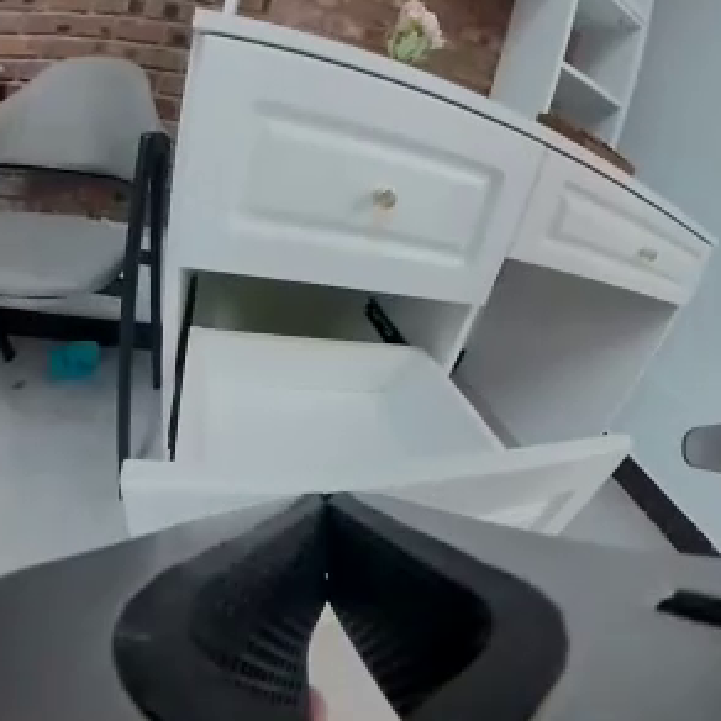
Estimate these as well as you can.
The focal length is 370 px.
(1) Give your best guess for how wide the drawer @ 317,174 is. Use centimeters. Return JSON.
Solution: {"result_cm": 21.3}
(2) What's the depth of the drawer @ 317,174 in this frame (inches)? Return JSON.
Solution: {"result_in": 13.7}
